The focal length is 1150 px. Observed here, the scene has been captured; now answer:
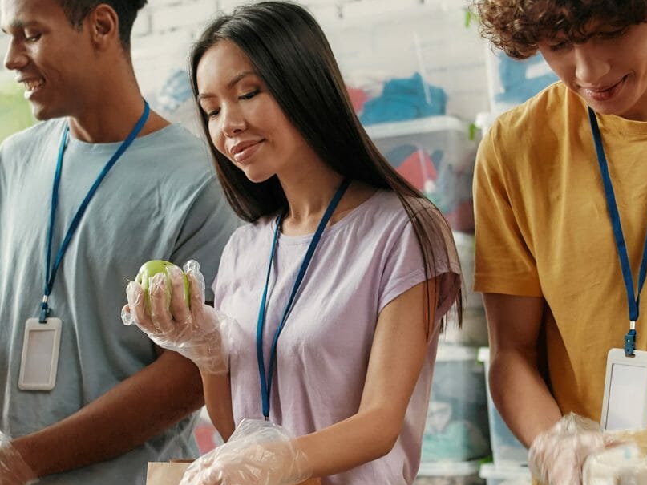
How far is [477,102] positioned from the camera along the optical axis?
3396 mm

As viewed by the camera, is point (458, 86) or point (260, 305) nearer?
point (260, 305)

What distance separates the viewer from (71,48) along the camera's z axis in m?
2.14

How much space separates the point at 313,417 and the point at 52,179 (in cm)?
86

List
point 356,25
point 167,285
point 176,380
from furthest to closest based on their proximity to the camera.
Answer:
point 356,25 → point 176,380 → point 167,285

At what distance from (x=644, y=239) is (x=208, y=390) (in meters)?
0.66

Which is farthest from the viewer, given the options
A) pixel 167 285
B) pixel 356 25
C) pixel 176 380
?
pixel 356 25

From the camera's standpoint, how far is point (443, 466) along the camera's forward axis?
334 cm

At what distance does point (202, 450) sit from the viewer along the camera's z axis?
378cm

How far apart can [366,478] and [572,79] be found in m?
0.59

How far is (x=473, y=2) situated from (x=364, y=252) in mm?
401

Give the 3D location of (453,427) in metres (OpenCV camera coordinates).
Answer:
(0.37, 0.53, 3.36)

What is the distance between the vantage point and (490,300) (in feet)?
5.70

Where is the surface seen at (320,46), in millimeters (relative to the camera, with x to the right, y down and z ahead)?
(-5, -289, 1707)

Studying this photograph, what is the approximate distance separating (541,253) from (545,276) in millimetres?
34

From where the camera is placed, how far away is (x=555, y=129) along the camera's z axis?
1.70m

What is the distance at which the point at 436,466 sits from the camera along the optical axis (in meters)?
3.35

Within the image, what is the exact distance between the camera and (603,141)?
1670mm

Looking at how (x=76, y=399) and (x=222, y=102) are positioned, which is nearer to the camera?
(x=222, y=102)

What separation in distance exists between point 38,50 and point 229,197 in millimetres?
555

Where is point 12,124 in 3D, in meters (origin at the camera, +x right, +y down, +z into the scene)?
(-1.04, -0.39, 3.77)

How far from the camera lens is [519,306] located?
1712 millimetres

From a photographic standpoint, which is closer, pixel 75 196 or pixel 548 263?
pixel 548 263
